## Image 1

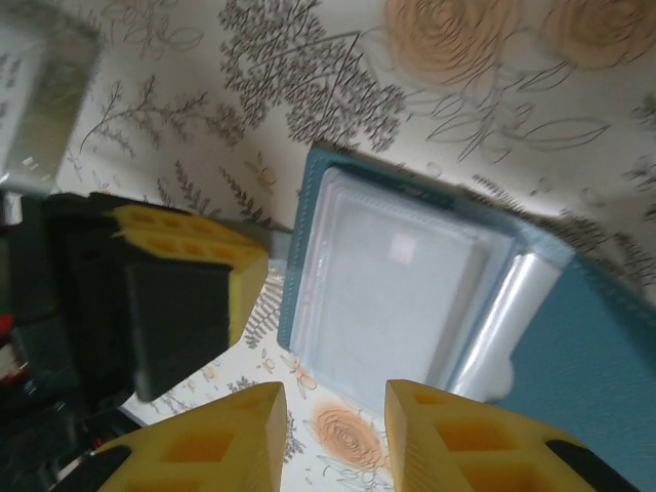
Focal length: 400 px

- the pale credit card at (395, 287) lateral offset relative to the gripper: right: 0.023m
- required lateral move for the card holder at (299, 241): left
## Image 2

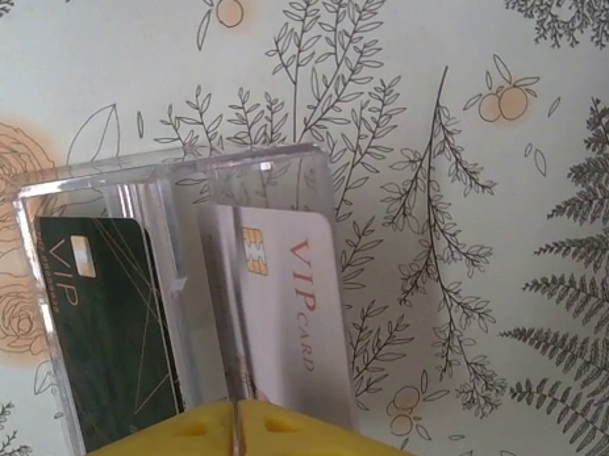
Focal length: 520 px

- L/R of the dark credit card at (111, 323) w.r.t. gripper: left
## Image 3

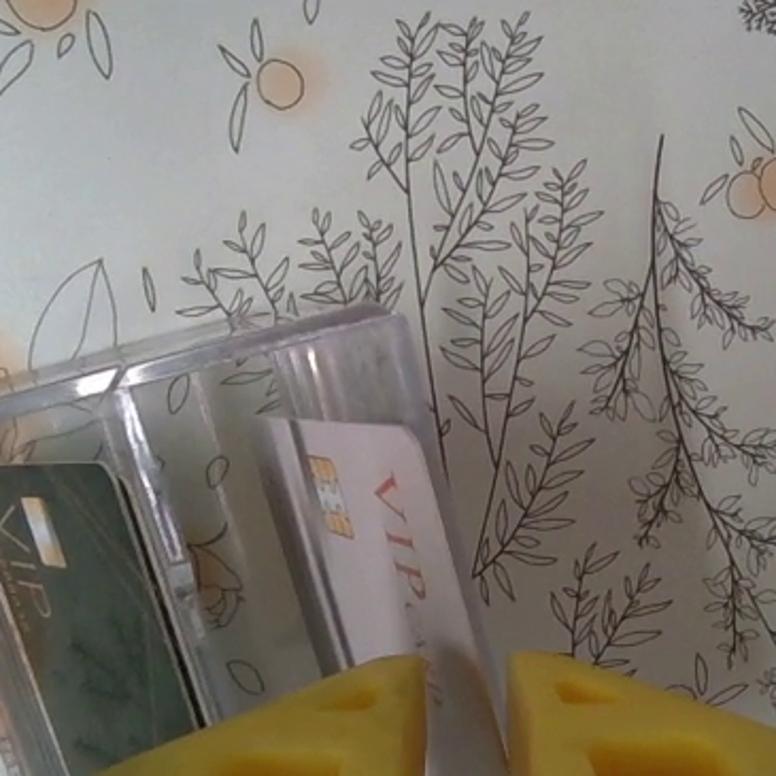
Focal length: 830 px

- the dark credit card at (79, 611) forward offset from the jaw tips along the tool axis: 0.039m
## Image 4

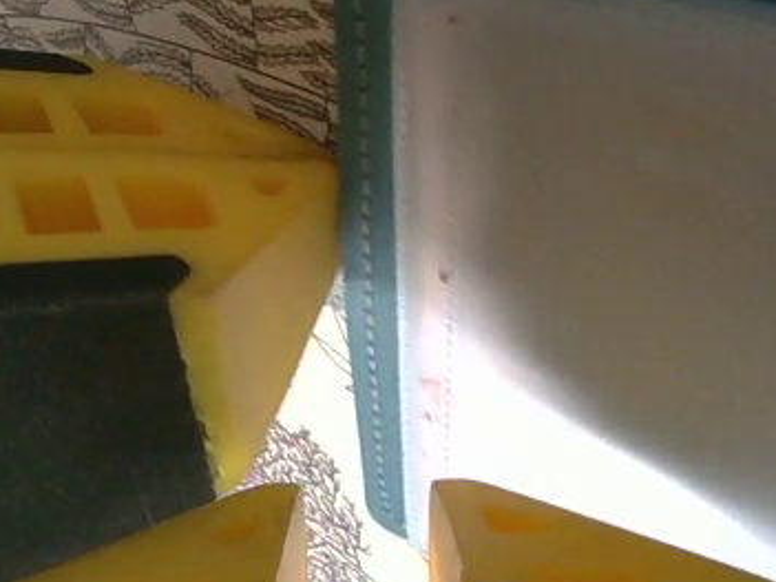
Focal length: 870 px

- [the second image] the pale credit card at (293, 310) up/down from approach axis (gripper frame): up: 0.008m
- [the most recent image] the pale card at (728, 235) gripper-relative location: right: 0.035m / up: 0.033m / forward: 0.004m
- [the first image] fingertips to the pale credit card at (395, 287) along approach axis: 0.056m
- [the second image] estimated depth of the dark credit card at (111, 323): 0.132m
